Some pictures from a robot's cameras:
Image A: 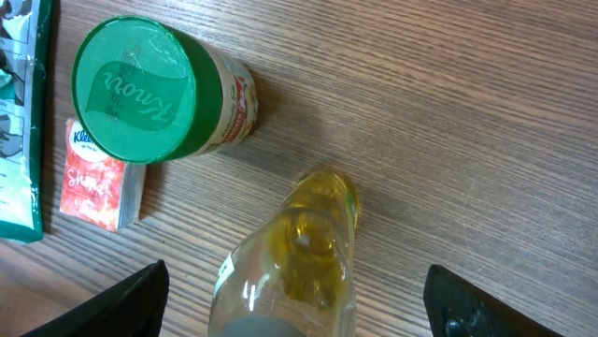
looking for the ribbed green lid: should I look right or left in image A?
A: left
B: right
A: left
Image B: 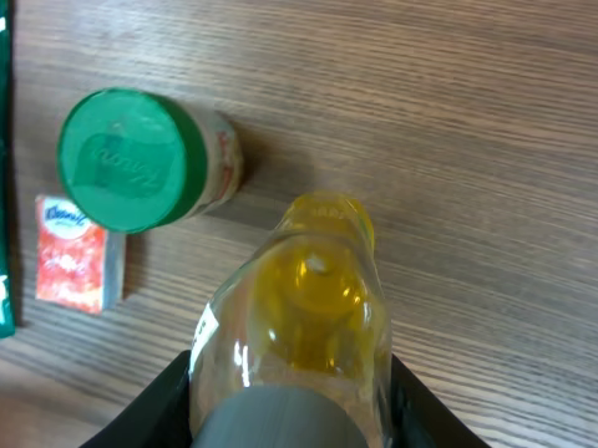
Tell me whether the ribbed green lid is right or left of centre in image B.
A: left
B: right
A: left
